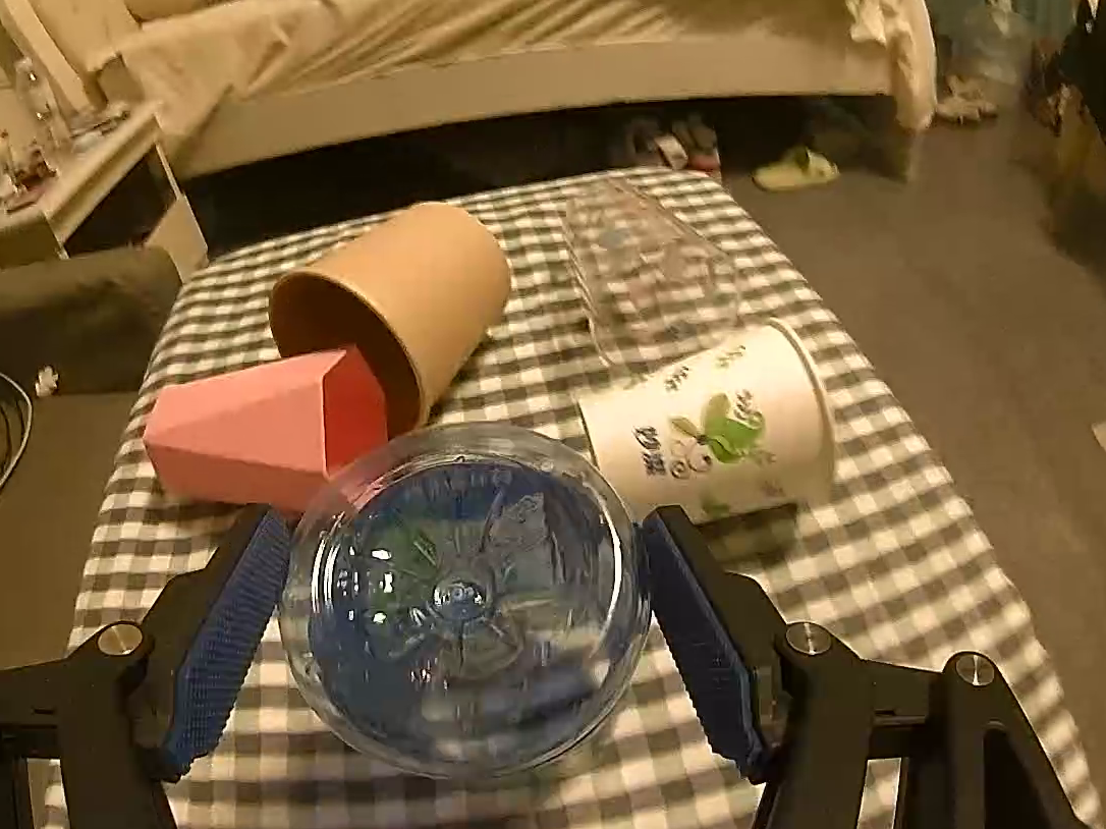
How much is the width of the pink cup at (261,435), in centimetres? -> 6.0 cm.
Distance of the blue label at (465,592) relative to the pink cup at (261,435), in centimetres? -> 14.4 cm.
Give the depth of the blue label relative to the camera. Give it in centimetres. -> 10.7 cm.
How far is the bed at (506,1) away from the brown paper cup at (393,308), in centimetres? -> 112.8 cm.
